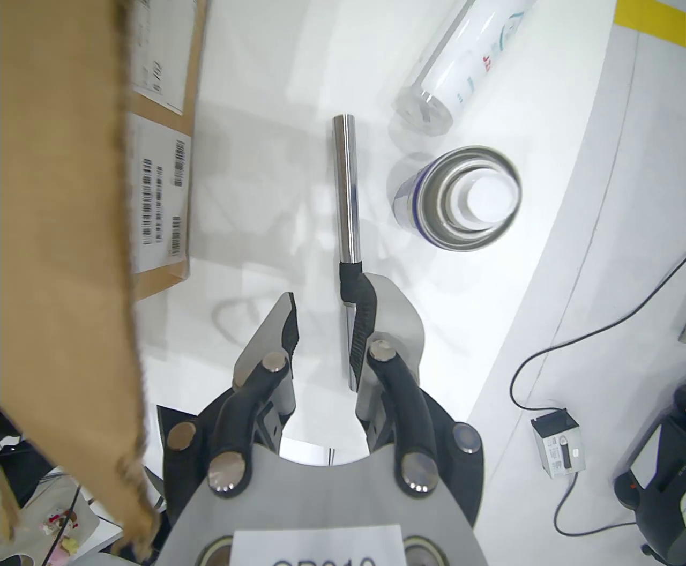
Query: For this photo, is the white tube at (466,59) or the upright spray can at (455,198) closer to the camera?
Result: the upright spray can
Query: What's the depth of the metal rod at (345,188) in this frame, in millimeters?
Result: 195 mm
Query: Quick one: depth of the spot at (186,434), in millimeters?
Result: 69 mm
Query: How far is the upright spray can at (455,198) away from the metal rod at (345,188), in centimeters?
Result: 11.2 cm
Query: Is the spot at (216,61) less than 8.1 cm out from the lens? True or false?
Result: false
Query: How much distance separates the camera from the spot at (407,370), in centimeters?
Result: 8.0 cm
